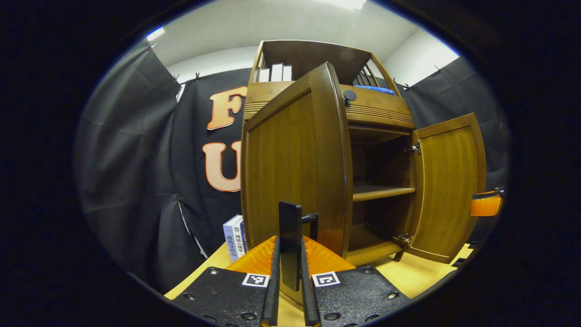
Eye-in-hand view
> Depth reading at the spot at pixel column 249, row 96?
14.0 in
> How far does the spot at pixel column 210, row 264 lie from the point of view of this shot?
17.6 in
> Along the viewing direction, how far away is the spot at pixel column 321, row 103?
6.1 in
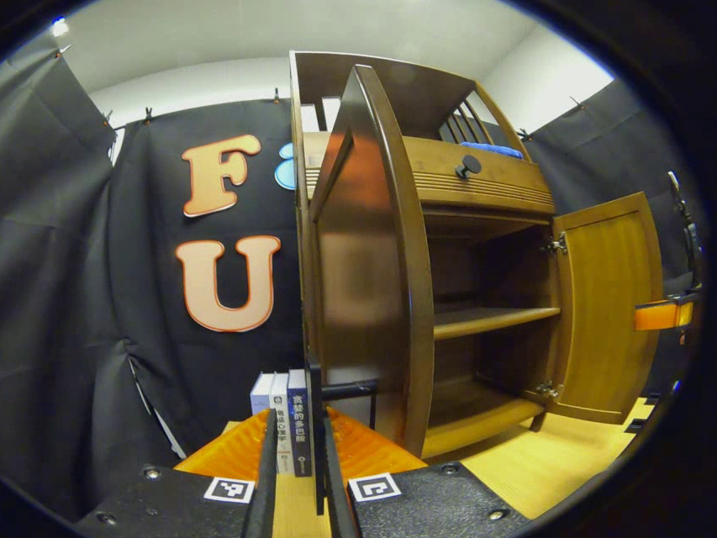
> Depth reading at the spot at pixel column 459, row 123?
29.3 in
> How far does the spot at pixel column 113, row 440 lie from the point of view of this shot?
13.6 in
> Along the viewing direction, how far away is the spot at pixel column 282, row 106?
32.4 in
